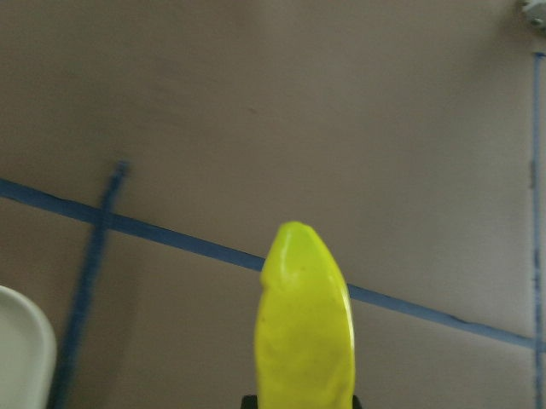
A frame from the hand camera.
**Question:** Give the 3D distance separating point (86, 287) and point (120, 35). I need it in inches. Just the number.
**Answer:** 6.5

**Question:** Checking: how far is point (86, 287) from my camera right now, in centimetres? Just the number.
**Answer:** 23.4

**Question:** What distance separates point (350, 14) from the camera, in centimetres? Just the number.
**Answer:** 36.0

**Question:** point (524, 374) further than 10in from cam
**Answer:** yes

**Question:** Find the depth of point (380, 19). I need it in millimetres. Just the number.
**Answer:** 378

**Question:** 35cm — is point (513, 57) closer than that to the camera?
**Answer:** no

